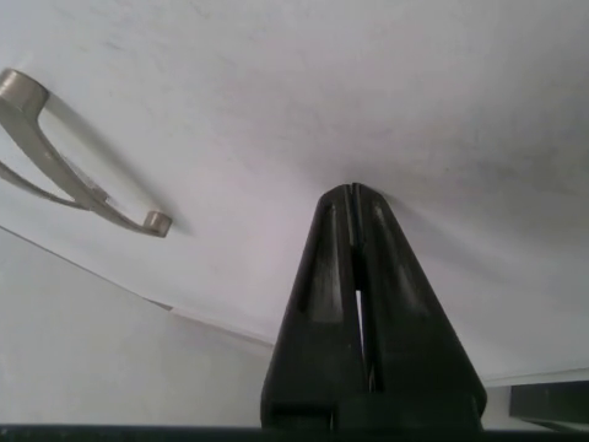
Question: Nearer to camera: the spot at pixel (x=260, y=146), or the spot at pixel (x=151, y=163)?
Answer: the spot at pixel (x=260, y=146)

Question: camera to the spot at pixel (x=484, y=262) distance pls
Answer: 190 millimeters

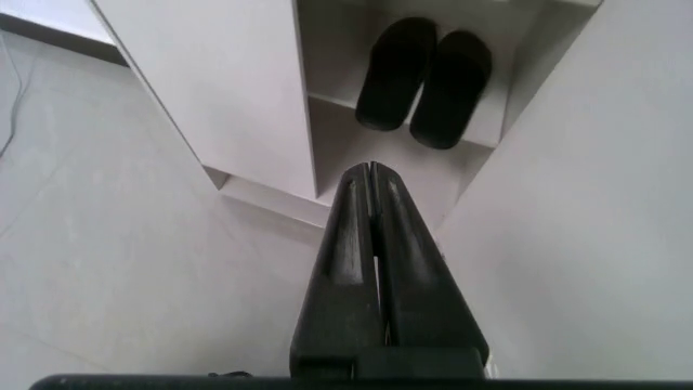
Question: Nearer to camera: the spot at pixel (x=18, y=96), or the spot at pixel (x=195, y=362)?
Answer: the spot at pixel (x=195, y=362)

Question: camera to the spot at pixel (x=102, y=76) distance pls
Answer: 1109 millimeters

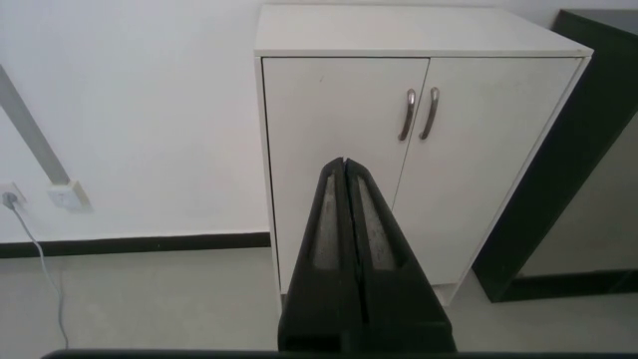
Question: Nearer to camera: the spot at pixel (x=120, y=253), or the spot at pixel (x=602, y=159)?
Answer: the spot at pixel (x=602, y=159)

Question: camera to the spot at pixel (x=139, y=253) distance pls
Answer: 1171 millimeters

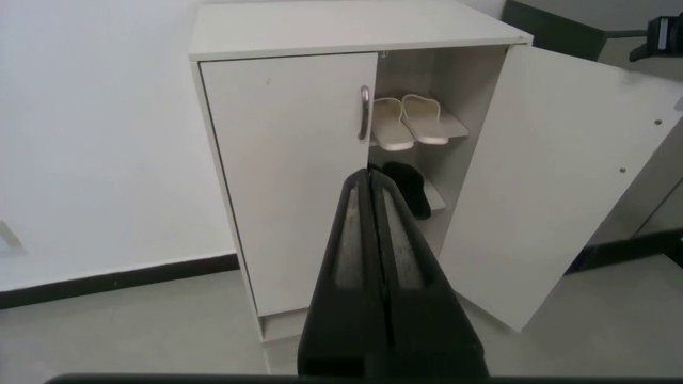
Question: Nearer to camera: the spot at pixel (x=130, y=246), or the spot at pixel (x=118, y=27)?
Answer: the spot at pixel (x=118, y=27)

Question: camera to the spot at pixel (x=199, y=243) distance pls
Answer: 1089 millimeters

